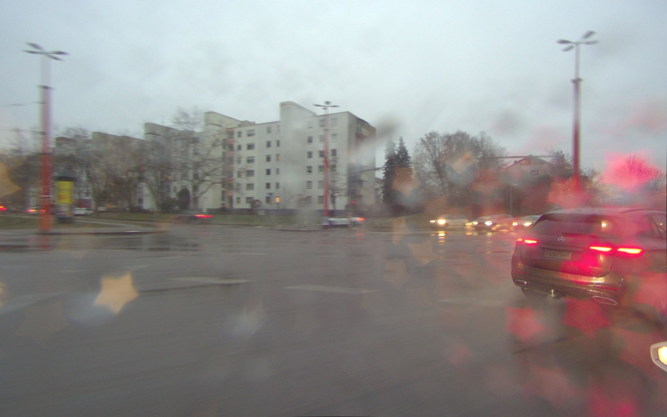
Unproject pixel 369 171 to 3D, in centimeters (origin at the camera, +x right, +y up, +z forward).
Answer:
(695, 793, 7178)

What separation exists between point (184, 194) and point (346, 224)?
2195 inches

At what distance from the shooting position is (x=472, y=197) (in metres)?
52.5

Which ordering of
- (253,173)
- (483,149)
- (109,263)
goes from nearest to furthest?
1. (109,263)
2. (483,149)
3. (253,173)

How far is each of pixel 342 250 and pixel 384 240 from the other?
13.1 ft

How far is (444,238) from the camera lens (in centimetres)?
1717

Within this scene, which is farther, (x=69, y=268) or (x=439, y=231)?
(x=439, y=231)

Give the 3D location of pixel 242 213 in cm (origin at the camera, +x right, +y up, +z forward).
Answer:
(-1621, -41, 5942)

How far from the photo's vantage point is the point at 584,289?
164 inches

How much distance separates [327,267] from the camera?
844 cm

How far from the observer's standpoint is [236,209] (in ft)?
223

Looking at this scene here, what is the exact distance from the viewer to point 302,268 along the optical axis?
327 inches

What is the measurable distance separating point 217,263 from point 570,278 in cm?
767

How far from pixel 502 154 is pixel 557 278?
2263 cm

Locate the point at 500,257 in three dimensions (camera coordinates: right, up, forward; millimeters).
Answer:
(2390, -648, 4970)

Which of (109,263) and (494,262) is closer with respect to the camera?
(494,262)

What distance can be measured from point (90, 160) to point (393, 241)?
5380cm

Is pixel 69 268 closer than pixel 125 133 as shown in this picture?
Yes

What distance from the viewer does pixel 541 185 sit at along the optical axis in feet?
65.6

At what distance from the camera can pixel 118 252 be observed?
10.5 metres

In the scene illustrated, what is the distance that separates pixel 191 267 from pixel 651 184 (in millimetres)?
26804

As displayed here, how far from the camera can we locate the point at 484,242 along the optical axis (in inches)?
205

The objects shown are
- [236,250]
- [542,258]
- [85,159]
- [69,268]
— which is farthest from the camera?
[85,159]
